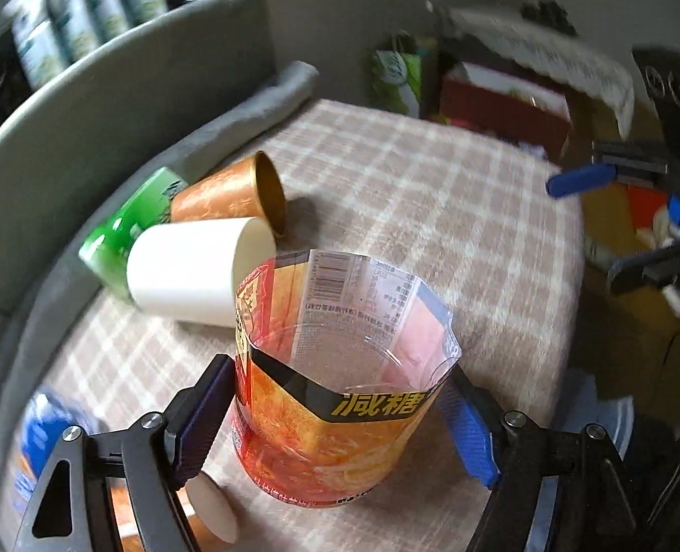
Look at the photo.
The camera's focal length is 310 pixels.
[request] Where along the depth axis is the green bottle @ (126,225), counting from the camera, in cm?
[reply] 21.6 cm
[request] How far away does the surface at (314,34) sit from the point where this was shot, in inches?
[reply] 15.8 in
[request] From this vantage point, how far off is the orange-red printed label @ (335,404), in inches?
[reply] 2.9 in
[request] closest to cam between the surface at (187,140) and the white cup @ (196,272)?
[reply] The white cup @ (196,272)
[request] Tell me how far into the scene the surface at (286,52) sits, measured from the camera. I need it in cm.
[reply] 38.0 cm
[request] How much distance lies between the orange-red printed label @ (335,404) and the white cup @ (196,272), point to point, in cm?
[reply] 13.0 cm
